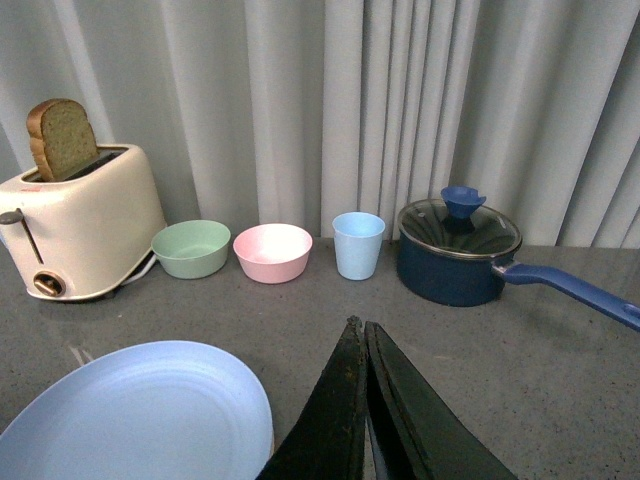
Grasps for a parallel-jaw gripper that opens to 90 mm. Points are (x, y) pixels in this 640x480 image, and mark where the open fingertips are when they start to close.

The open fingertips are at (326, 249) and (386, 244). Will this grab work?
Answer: Yes

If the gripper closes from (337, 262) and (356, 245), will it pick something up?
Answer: Yes

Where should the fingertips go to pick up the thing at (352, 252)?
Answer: [[330, 254], [389, 251]]

